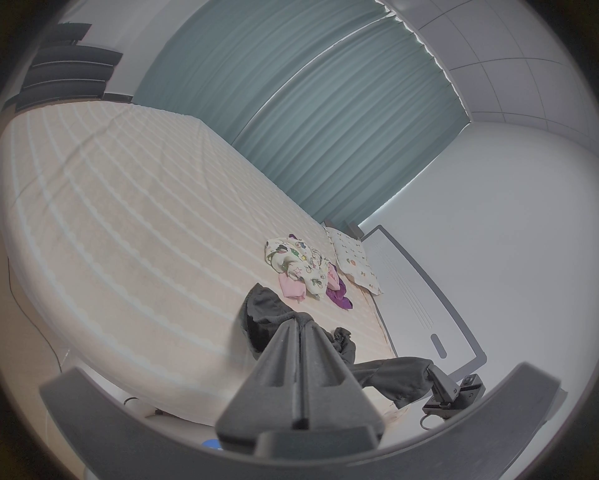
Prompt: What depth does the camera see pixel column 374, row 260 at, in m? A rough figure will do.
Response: 1.36 metres

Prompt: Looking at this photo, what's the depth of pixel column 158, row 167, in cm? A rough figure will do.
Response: 40 centimetres

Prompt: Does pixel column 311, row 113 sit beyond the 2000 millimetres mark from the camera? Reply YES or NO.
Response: NO

